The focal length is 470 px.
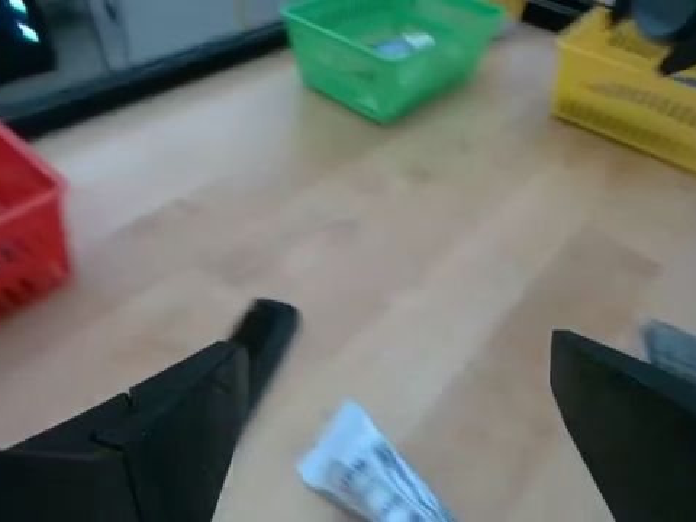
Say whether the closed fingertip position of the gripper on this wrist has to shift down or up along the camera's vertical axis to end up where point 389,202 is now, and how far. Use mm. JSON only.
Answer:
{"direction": "up", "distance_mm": 57}

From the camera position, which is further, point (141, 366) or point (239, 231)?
point (239, 231)

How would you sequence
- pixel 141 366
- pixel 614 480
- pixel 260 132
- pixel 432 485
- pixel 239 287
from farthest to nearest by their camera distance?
1. pixel 260 132
2. pixel 239 287
3. pixel 141 366
4. pixel 432 485
5. pixel 614 480

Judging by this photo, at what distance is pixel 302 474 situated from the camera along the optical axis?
0.18 meters

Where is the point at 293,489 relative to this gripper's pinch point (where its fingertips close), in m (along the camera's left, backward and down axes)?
(0.032, -0.066, 0.066)

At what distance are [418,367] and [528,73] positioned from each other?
345 millimetres

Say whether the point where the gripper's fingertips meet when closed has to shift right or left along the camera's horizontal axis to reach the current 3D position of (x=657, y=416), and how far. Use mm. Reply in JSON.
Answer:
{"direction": "right", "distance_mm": 37}

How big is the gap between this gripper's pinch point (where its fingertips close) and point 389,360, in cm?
11.1

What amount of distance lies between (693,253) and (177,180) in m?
0.32

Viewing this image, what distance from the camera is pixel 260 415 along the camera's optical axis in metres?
0.19

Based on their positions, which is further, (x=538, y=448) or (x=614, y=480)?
(x=538, y=448)

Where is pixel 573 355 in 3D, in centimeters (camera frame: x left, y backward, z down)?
(-4.6, -9.5, 2.0)

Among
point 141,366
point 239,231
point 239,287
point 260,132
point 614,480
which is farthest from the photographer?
point 260,132

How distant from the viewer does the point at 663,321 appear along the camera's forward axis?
24.3 centimetres

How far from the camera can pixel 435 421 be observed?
19.8cm

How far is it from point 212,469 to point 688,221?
0.34 metres

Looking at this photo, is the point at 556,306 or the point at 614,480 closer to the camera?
the point at 614,480

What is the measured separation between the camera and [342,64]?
0.34m

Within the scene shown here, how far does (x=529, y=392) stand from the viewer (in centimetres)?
21.0

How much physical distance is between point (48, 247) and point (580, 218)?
295 millimetres

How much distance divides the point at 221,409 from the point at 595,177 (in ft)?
1.06

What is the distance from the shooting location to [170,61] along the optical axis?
14.56 inches

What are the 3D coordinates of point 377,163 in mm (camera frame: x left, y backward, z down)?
(-20, -324, -67)

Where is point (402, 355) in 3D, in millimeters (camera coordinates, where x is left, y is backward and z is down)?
(-25, -219, 44)

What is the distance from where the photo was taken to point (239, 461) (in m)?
0.18

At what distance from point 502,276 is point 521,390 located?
0.229 ft

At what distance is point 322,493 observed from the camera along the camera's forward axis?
0.17m
